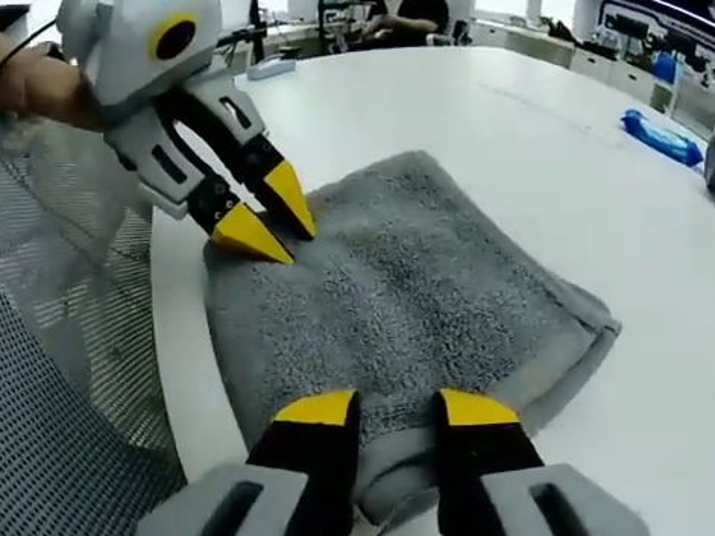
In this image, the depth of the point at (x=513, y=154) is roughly 30.2 centimeters.
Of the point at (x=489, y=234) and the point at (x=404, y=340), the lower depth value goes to the point at (x=404, y=340).
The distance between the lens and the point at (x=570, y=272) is 18.5 centimeters.
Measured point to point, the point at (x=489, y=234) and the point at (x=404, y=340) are 7.8 centimeters apart.
